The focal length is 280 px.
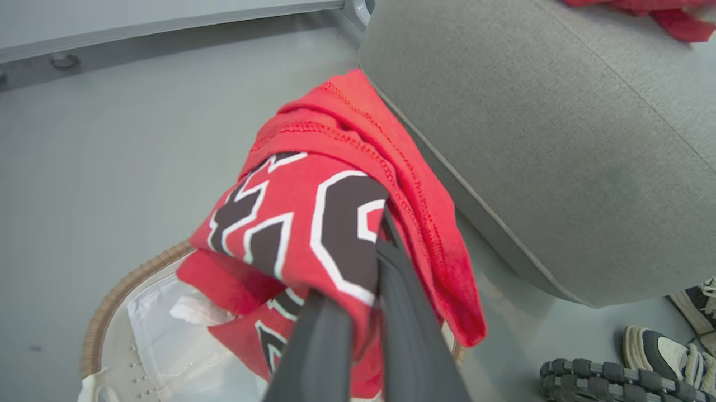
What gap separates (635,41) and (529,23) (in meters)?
0.109

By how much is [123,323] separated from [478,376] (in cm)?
44.8

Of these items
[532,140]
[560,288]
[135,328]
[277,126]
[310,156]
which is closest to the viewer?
[310,156]

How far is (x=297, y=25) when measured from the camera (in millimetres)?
656

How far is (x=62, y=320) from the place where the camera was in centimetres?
28.6

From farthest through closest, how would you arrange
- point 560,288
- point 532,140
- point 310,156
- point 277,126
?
point 560,288
point 532,140
point 277,126
point 310,156

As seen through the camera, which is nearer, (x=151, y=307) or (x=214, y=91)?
(x=151, y=307)

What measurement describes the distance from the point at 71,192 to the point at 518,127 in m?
0.580

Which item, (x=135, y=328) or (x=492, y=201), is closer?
(x=135, y=328)

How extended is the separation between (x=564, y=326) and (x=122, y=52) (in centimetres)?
94.7

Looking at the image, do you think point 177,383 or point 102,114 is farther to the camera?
point 102,114

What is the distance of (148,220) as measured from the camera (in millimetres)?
362

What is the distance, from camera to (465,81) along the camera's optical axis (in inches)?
13.45

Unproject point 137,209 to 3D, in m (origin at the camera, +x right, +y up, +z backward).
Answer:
(-0.302, -0.025, -0.363)

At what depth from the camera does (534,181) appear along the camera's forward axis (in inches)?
13.10

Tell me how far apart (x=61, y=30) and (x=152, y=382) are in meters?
0.482

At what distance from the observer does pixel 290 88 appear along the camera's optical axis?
0.553 m

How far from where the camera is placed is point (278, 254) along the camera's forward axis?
0.074 metres

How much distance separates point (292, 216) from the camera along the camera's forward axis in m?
0.080

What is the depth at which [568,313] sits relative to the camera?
1.646ft

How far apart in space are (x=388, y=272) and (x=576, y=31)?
0.353 m

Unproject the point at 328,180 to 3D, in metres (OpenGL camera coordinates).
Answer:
(-0.010, 0.004, -0.089)

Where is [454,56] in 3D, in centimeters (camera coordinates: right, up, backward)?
(12.0, 17.0, -33.8)
